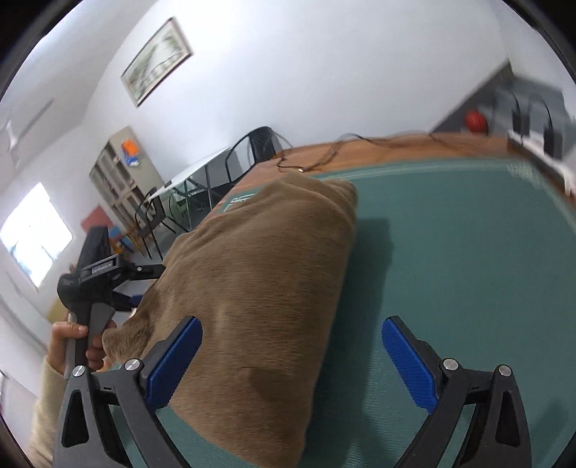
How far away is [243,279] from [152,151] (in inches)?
131.81

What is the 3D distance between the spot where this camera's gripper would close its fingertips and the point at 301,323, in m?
0.025

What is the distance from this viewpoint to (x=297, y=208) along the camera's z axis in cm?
21.2

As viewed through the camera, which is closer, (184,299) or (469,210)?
(184,299)

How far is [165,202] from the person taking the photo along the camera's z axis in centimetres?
260.0

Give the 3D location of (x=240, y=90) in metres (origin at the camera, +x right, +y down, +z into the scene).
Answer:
(-0.479, -1.524, 1.612)

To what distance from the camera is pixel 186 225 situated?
268.4 cm

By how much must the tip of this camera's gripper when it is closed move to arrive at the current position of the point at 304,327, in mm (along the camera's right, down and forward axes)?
(8, 15, 21)

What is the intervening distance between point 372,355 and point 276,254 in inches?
4.79

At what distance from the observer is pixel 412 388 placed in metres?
0.068

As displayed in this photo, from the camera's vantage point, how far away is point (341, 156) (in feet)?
1.711

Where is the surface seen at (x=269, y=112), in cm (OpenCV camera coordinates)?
(-20.4, -130.2, 172.7)

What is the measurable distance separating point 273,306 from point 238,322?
2.7 centimetres

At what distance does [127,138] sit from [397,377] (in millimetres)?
3603

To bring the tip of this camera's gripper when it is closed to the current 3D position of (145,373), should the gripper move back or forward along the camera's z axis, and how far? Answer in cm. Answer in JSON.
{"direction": "back", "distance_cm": 7.1}

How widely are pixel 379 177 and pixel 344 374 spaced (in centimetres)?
34.5

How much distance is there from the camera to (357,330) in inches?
7.66

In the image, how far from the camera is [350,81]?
4.335ft

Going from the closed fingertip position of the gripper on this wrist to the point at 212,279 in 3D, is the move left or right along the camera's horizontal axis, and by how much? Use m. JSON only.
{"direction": "left", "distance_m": 0.069}

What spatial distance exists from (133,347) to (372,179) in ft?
1.503

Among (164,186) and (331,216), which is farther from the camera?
(164,186)

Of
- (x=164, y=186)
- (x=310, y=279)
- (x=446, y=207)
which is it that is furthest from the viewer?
(x=164, y=186)

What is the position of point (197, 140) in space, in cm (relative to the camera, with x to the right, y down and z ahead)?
(-110.5, -131.9, 217.4)

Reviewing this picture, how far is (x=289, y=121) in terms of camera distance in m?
1.749

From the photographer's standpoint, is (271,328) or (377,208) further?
(377,208)

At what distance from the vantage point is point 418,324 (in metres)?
0.171

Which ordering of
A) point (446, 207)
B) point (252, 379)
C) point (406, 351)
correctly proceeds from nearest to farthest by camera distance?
1. point (406, 351)
2. point (252, 379)
3. point (446, 207)
